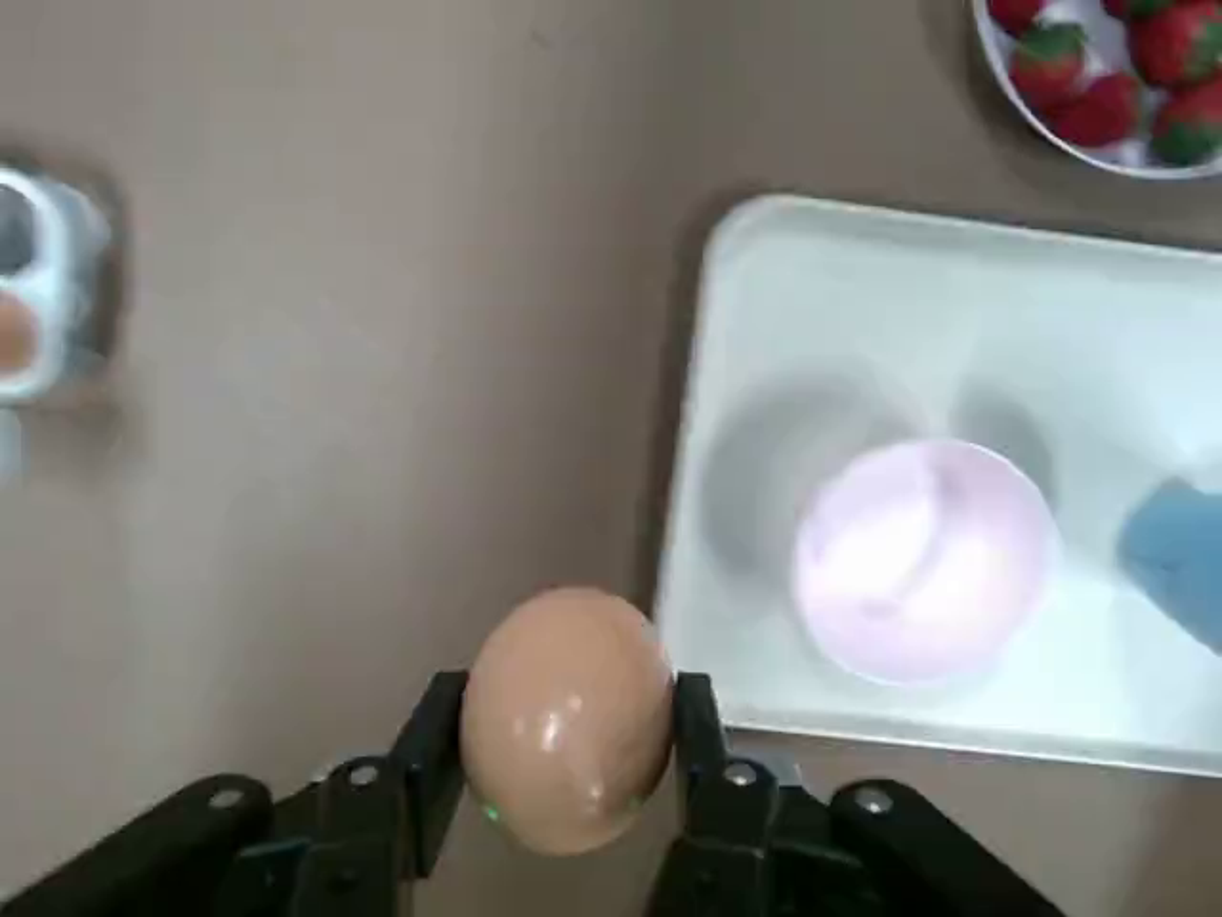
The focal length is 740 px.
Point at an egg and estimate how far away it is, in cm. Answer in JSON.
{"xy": [568, 715], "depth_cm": 12.8}
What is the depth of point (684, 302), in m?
0.35
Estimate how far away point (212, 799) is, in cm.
10.0
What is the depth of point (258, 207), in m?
0.34
